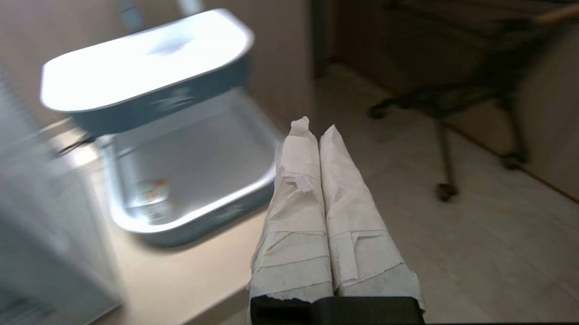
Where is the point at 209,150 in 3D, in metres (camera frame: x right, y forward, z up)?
(-0.194, 0.766, 0.030)

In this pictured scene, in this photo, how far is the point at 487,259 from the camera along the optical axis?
4.971 feet

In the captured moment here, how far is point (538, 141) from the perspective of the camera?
1714mm

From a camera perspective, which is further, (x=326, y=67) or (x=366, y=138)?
(x=326, y=67)

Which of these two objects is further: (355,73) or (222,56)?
(355,73)

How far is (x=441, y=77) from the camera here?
199.4 cm

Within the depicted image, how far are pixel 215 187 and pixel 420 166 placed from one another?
1571 millimetres

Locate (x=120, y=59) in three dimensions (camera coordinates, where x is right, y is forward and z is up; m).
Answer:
(-0.312, 0.580, 0.189)

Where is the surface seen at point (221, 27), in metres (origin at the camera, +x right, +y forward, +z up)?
(-0.144, 0.670, 0.286)

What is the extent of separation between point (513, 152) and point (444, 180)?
0.452 meters

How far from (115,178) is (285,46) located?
74.0 cm

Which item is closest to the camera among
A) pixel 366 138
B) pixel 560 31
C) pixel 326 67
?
pixel 560 31

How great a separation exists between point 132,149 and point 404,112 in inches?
76.98

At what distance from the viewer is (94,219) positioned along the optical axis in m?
0.622

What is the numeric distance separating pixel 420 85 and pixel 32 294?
2.246 meters

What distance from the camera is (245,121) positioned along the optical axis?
31.58 inches

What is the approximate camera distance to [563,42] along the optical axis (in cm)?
141.5

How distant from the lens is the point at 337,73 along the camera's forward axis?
2639mm

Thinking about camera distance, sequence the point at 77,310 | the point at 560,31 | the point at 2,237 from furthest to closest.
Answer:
the point at 560,31 > the point at 77,310 > the point at 2,237

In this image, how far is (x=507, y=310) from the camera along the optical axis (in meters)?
1.360

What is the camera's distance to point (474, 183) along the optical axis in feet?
5.979

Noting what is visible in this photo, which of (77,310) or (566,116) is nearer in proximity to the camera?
(77,310)

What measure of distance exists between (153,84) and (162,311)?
1.195 ft
